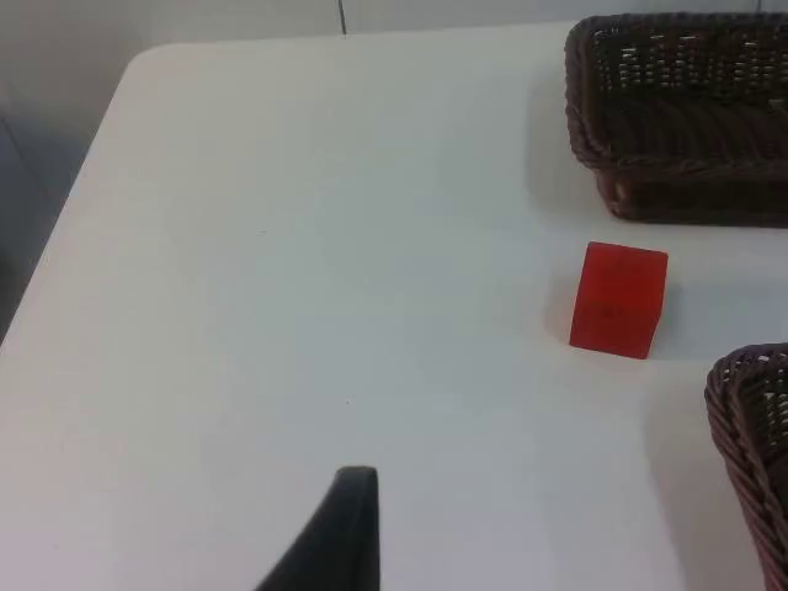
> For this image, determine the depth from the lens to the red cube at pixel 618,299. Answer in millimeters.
Maybe 449mm.
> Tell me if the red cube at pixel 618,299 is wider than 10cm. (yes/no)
no
